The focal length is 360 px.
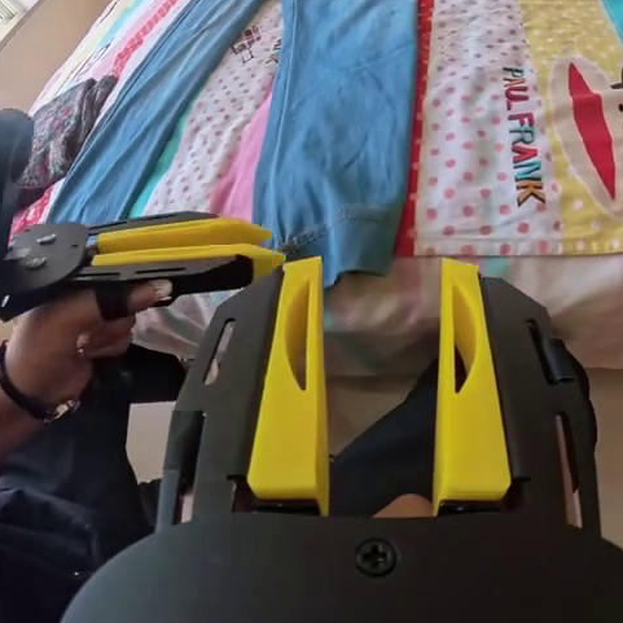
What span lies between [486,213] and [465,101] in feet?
0.39

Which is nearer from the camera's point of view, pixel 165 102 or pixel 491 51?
pixel 491 51

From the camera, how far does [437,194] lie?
9.80 inches

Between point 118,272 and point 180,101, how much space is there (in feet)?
1.25

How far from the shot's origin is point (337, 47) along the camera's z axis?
0.36 meters

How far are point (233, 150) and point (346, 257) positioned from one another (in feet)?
0.71

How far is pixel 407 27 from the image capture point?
319 millimetres

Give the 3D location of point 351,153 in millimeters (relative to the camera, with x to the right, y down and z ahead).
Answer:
(32, -135, 292)

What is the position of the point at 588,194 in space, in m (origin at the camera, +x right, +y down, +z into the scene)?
(0.196, -0.081, 0.200)

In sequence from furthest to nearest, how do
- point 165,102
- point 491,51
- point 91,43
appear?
point 91,43 > point 165,102 > point 491,51

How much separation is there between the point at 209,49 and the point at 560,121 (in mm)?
516

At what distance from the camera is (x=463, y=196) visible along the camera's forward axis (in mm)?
240

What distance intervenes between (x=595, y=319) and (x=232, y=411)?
0.879ft

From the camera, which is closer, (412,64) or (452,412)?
(452,412)

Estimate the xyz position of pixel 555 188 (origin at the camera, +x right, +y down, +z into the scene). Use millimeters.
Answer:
(173, -87, 212)

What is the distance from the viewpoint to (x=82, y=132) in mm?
577

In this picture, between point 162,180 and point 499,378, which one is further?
point 162,180

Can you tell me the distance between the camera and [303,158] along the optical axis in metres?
0.31

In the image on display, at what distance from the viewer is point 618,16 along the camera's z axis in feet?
0.73

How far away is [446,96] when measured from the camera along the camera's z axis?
0.897 ft

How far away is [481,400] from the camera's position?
2.79 inches

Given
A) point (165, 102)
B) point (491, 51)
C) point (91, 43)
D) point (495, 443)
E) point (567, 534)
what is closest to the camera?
point (567, 534)

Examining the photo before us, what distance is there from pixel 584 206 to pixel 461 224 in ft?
0.31
